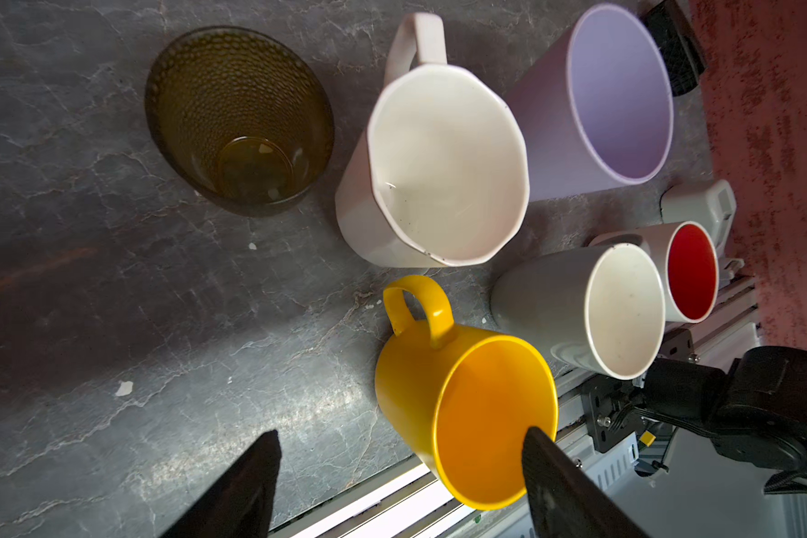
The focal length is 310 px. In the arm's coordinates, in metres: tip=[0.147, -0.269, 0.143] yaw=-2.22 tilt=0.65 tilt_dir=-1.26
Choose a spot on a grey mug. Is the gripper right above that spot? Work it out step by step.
Grey mug: at (619, 307)
Where the gripper would land: (321, 358)
Error right in the image ~ 0.199 m
Error up in the image ~ 0.033 m
Image right, in the arm's axes = (cos(yaw), sin(yaw)) = (cos(-2.22), sin(-2.22)) = (-0.605, -0.797)
Image up, in the arm's axes = (-sin(yaw), cos(yaw)) = (0.797, -0.605)
Move = error right * image right + error up * image up = 0.199 * (-0.605, -0.797) + 0.033 * (0.797, -0.605) = (-0.094, -0.179) m
New position = tip + move = (0.147, -0.269) + (-0.094, -0.179) = (0.053, -0.448) m
Length of the move = sqrt((-0.094)**2 + (-0.179)**2) = 0.202 m
Lined up (within 0.02 m)? 0.202 >= 0.02, so no
